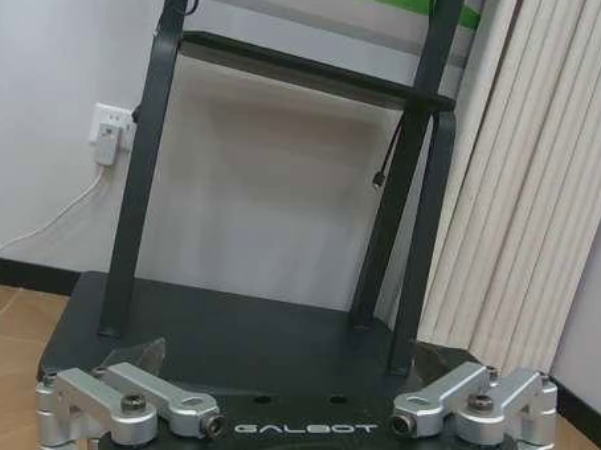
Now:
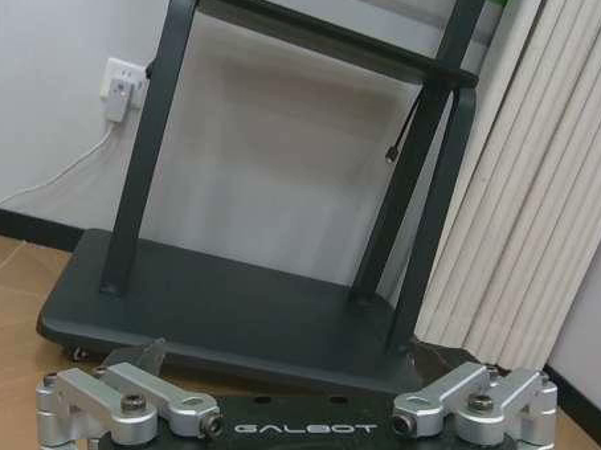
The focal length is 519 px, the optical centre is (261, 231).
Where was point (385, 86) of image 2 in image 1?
[368, 114]
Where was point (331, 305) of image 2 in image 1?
[330, 331]
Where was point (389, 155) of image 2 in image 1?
[376, 181]
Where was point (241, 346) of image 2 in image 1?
[242, 380]
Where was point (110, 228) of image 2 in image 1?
[106, 269]
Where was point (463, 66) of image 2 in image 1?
[441, 89]
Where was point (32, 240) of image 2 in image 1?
[29, 286]
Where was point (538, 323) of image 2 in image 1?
[536, 336]
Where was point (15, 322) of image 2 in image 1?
[15, 371]
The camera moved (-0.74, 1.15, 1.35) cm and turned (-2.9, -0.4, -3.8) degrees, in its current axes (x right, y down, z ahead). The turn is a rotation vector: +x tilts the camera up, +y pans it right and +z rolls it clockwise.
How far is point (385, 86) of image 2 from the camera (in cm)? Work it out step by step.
Match in image 1: (368, 114)
Lens distortion: small
Corrected for the turn = (368, 114) rotated by (2.9, 0.4, 3.8) degrees = (382, 93)
Parallax in y = 93 - 86 = 7 px, too small to triangulate
Estimated depth ≈ 113.0 cm
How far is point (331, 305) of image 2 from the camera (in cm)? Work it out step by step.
Match in image 1: (330, 331)
Lens distortion: small
Corrected for the turn = (330, 331) rotated by (2.9, 0.4, 3.8) degrees = (327, 309)
Parallax in x = 327 - 331 = -4 px, too small to triangulate
Estimated depth ≈ 108.9 cm
